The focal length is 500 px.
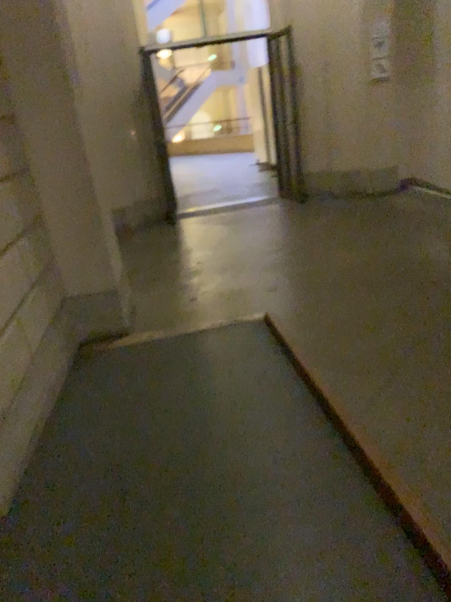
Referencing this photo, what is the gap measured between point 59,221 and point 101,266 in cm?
38

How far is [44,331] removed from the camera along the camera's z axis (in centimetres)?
268

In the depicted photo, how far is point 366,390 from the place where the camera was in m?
2.41

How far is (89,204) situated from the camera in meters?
3.15

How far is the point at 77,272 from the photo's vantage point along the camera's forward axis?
10.6 feet

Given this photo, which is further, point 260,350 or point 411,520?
point 260,350

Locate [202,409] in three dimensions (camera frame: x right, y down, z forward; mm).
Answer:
(-100, 510, 2246)

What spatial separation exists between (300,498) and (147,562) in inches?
19.5

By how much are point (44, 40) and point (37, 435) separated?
2.13 meters

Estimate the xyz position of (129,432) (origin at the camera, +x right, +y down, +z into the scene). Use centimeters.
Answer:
(-40, 58, 213)

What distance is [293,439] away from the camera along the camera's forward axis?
1.90 meters

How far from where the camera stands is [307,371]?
241 centimetres

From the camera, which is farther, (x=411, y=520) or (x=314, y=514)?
(x=314, y=514)

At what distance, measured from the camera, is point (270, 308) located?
351 centimetres

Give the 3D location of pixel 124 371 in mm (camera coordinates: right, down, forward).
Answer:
(-553, 427, 2793)

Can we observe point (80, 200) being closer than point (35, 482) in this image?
No

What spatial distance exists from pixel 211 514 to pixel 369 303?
2.16m

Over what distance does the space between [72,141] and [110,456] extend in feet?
6.23

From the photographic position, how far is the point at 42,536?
158 cm

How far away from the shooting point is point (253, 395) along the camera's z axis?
7.56 feet

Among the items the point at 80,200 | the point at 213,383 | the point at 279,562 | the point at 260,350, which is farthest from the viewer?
the point at 80,200

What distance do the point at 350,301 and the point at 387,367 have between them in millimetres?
921

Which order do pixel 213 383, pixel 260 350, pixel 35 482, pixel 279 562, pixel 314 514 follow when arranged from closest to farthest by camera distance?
pixel 279 562, pixel 314 514, pixel 35 482, pixel 213 383, pixel 260 350
